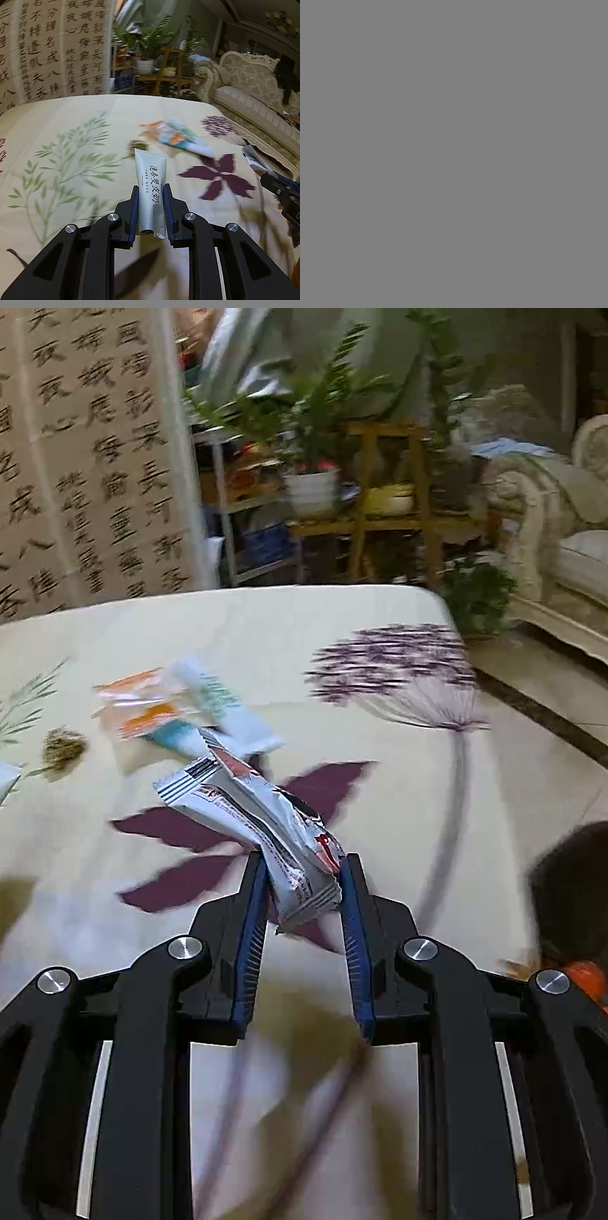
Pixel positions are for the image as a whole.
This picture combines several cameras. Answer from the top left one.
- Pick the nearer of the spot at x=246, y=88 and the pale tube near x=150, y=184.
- I'd say the pale tube near x=150, y=184.
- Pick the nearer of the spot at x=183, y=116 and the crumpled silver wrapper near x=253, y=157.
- I'd say the crumpled silver wrapper near x=253, y=157.
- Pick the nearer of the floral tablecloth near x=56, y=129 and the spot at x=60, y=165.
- I'd say the spot at x=60, y=165.
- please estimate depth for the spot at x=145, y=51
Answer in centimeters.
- The spot at x=145, y=51 sits about 101.2 cm away.
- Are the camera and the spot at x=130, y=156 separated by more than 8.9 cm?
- Yes.
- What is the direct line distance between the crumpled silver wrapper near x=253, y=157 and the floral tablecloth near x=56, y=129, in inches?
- Close to 13.5 in.
